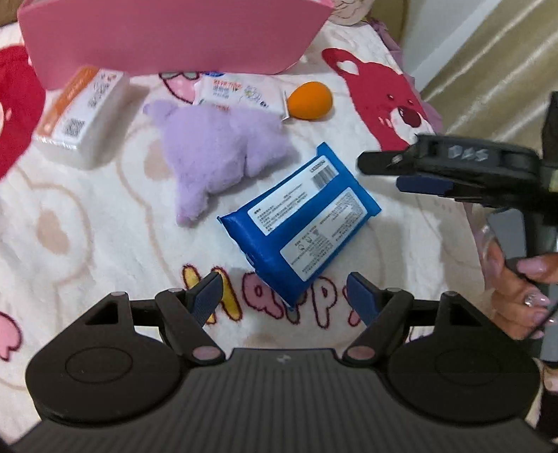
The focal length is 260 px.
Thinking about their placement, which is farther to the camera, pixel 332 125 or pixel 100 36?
pixel 332 125

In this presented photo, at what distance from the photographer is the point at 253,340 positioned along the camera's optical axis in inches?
6.87

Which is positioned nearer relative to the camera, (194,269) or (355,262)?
(194,269)

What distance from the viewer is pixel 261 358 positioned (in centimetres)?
6.2

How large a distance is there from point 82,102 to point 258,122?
0.150m

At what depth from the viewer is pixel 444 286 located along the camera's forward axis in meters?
0.260

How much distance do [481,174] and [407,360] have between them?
12.9 centimetres

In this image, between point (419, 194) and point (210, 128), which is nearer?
point (210, 128)

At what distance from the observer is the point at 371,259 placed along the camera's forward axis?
230 millimetres

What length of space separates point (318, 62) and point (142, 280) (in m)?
0.319

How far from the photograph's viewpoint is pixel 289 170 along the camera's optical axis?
229 millimetres

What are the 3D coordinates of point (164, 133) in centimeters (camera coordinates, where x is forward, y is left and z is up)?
(17.3, 8.5, 6.8)

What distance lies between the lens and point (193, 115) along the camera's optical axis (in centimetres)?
17.5

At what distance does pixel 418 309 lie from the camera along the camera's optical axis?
0.085m

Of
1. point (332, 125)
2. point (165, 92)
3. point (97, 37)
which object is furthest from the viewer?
point (332, 125)

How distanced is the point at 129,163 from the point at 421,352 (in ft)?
0.703

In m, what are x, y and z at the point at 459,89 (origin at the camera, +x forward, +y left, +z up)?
(0.504, -0.476, 0.359)

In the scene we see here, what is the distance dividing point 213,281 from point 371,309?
76mm

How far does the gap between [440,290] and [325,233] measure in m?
0.171

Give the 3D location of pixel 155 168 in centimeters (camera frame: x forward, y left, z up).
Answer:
(18.6, 9.7, 4.5)

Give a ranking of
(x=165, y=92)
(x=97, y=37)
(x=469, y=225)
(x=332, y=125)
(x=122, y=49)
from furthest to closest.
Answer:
(x=469, y=225) > (x=332, y=125) > (x=165, y=92) > (x=122, y=49) > (x=97, y=37)

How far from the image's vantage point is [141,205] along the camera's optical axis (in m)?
0.174

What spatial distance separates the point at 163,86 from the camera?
210mm
